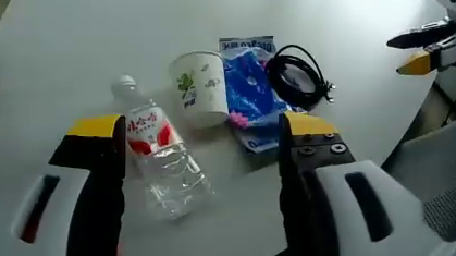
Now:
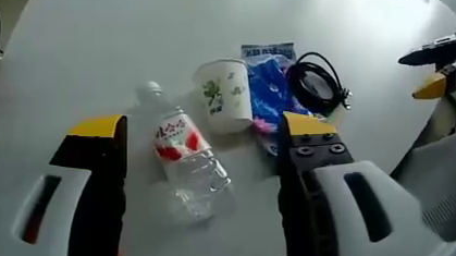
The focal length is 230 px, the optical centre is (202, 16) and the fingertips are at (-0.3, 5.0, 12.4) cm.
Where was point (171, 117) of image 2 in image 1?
[142, 110]
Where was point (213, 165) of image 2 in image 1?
[185, 159]
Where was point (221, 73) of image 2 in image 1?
[194, 65]
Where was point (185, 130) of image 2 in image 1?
[157, 123]
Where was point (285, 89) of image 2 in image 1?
[264, 83]
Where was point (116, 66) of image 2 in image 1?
[94, 62]
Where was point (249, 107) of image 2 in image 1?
[225, 100]
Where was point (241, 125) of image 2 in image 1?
[216, 119]
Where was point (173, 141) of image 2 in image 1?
[145, 135]
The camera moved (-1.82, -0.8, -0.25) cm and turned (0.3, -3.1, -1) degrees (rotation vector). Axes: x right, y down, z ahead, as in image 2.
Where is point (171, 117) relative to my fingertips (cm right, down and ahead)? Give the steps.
Match in image 1: (142, 110)
Lens distortion: too large to triangulate
Depth by eye ~ 22.3 cm
Right of the camera ~ -3.3 cm
Down from the camera ~ 10.5 cm
Offset = (right, down, depth) - fingertips = (-3.3, 10.5, 22.3) - (-0.3, 5.0, 12.4) = (-3.0, 5.5, 9.9) cm
If I closed now, would that point be between the fingertips? no
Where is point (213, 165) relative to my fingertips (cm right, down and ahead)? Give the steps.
Match in image 1: (185, 159)
Lens distortion: too large to triangulate
Depth by eye ~ 18.3 cm
Right of the camera ~ 1.0 cm
Down from the camera ~ 13.9 cm
Offset = (right, down, depth) - fingertips = (1.0, 13.9, 18.3) - (-0.3, 5.0, 12.4) = (1.3, 8.9, 5.9) cm
If I closed now, would that point be between the fingertips? no
